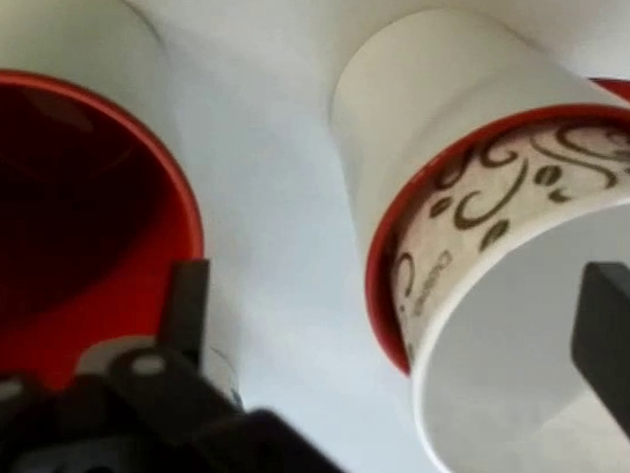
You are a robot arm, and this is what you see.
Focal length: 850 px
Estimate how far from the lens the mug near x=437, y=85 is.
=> ~0.23 meters.
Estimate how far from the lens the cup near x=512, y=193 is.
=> ~0.18 meters.
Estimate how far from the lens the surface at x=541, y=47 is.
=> ~0.30 meters.
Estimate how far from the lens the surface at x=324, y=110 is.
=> ~0.30 meters.
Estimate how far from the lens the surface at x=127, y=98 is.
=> ~0.19 meters.
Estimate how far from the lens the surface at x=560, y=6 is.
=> ~0.29 meters.
